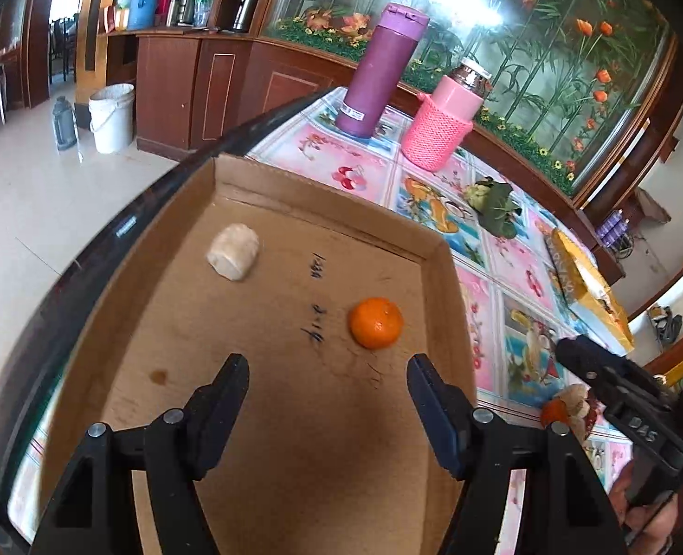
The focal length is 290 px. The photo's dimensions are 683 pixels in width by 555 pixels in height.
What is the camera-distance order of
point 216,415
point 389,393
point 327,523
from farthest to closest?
1. point 389,393
2. point 327,523
3. point 216,415

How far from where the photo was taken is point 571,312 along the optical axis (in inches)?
14.09

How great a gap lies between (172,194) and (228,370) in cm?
17.9

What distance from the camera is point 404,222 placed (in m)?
0.229

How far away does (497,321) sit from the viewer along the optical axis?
0.257 meters

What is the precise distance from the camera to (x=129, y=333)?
125 mm

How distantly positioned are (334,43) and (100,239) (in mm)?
1263

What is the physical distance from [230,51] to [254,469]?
1.435m

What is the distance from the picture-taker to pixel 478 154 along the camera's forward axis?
1104mm

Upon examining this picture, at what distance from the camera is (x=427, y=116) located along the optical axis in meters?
0.345

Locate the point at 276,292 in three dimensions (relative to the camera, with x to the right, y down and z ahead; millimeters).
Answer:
(-42, 10, 181)

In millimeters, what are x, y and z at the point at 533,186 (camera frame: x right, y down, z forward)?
(944, -447, 1116)

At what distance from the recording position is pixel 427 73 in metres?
0.987

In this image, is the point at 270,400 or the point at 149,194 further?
the point at 149,194

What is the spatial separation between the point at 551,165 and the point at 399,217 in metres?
1.426

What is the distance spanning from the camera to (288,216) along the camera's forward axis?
0.228 meters

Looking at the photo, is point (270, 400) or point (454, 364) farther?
point (454, 364)

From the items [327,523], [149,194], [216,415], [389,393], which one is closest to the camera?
[216,415]

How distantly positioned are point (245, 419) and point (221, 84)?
1.432 metres

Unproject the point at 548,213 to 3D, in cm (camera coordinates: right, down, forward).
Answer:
(48.7, -15.0, 52.7)

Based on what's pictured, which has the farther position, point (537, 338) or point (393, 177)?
point (393, 177)

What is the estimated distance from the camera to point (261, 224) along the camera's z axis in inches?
8.37

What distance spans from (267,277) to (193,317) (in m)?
0.057
